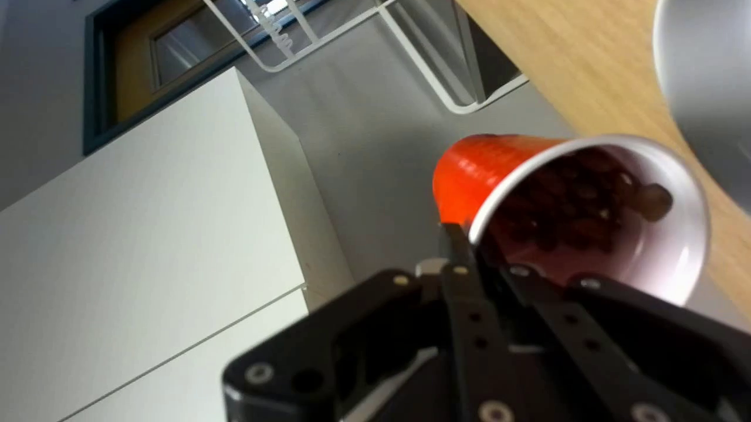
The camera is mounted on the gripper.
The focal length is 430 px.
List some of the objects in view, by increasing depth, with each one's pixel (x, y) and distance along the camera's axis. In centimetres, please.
1. brown nut: [653, 201]; 17.0 cm
2. brown nut: [625, 184]; 18.5 cm
3. brown nut: [596, 160]; 19.1 cm
4. brown nut: [605, 181]; 19.2 cm
5. white cabinet: [210, 211]; 95.7 cm
6. wooden door: [175, 40]; 222.6 cm

